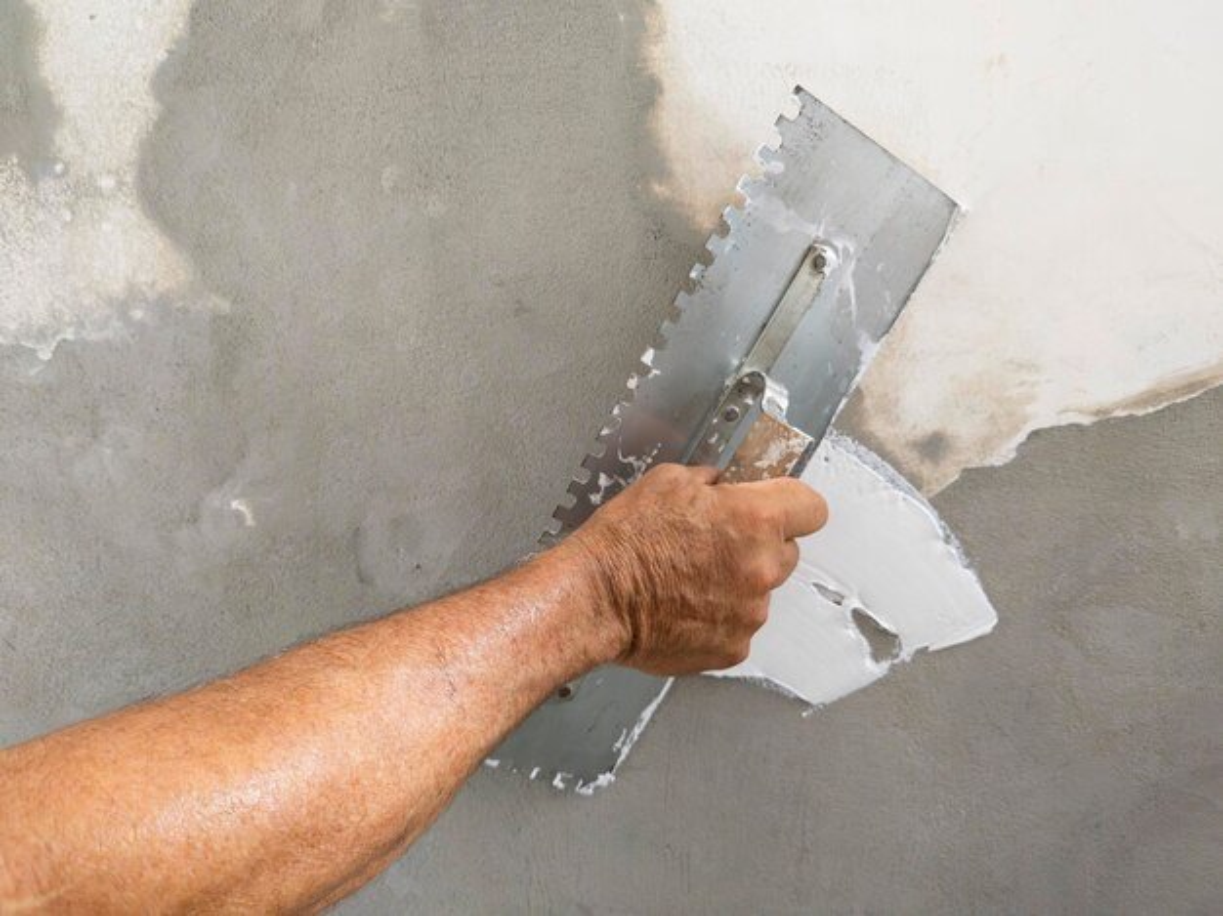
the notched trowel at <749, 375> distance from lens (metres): 0.904
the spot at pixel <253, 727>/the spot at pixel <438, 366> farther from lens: spot at pixel <438, 366>
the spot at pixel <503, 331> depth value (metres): 0.989
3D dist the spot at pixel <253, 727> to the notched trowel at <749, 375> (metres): 0.361
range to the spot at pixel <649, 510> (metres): 0.850
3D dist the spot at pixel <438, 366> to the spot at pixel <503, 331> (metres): 0.050
